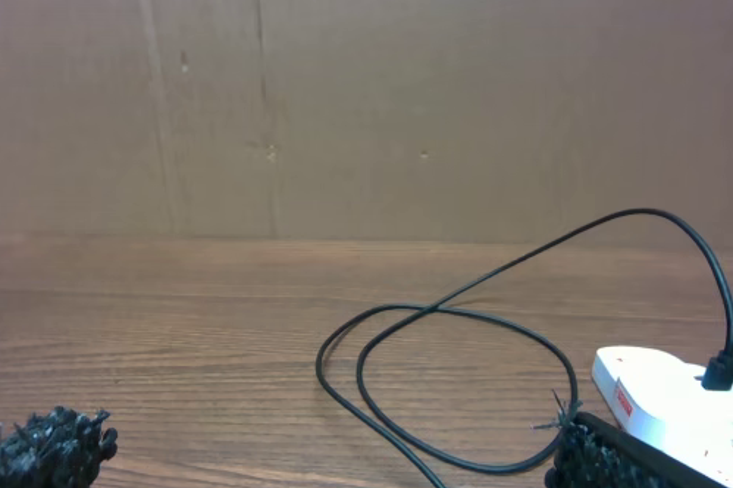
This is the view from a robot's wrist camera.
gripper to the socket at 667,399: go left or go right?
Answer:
Right
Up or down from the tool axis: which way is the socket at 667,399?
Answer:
Down
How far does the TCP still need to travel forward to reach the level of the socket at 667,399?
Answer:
~150 millimetres
